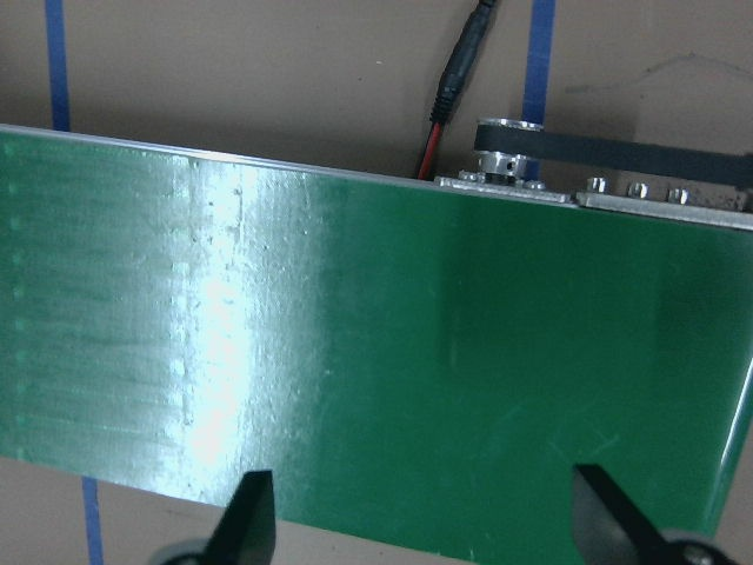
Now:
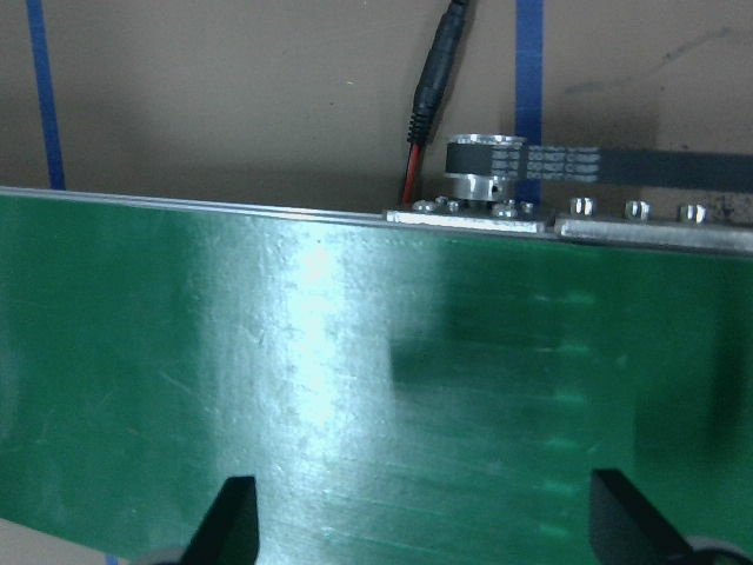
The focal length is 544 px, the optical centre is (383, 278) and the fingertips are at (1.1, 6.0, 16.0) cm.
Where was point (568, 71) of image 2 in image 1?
[569, 73]
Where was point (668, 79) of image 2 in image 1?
[647, 89]
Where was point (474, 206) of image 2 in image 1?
[496, 179]
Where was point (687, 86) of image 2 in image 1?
[661, 96]
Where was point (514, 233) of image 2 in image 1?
[548, 202]
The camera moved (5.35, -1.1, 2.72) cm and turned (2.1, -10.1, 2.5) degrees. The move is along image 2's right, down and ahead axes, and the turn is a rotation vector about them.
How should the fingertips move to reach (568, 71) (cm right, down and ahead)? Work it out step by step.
In image 1: (569, 73)
Lens distortion: small
Corrected for the turn = (569, 73) rotated by (-2.1, 10.1, -2.5) degrees = (671, 70)
Parallax in x = 671 - 568 = 103 px
Pixels from centre = 671 - 383 = 288 px
Depth = (focal length * move right - pixels from centre * move ahead) / parallax = (544 * 5.35 - 288 * 2.72) / 103 = (2910.4 - 783.36) / 103 = 2127.04 / 103 = 20.7 cm
Right of the camera = (x - centre x) * depth / focal length = (568 - 383) * 20.7 / 544 = 7.0 cm
Down from the camera = (y - centre y) * depth / focal length = (71 - 278) * 20.7 / 544 = -7.9 cm
From the fingertips = (right, down, depth) - fingertips = (7.0, -7.9, 20.7) - (1.1, 6.0, 16.0) = (5.9, -13.9, 4.7) cm
Would closing now pinch that exact spot? no
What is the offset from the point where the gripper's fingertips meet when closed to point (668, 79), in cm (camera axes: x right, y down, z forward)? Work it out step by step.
In image 1: (647, 89)
Lens distortion: small
Corrected for the turn = (647, 89) rotated by (-2.1, 10.1, -2.5) degrees = (764, 77)
Parallax in x = 764 - 668 = 96 px
Pixels from centre = 764 - 383 = 381 px
Depth = (focal length * move right - pixels from centre * move ahead) / parallax = (544 * 5.35 - 381 * 2.72) / 96 = (2910.4 - 1036.32) / 96 = 1874.08 / 96 = 19.5 cm
Right of the camera = (x - centre x) * depth / focal length = (668 - 383) * 19.5 / 544 = 10.2 cm
Down from the camera = (y - centre y) * depth / focal length = (79 - 278) * 19.5 / 544 = -7.1 cm
From the fingertips = (right, down, depth) - fingertips = (10.2, -7.1, 19.5) - (1.1, 6.0, 16.0) = (9.1, -13.1, 3.5) cm
Would closing now pinch that exact spot? no
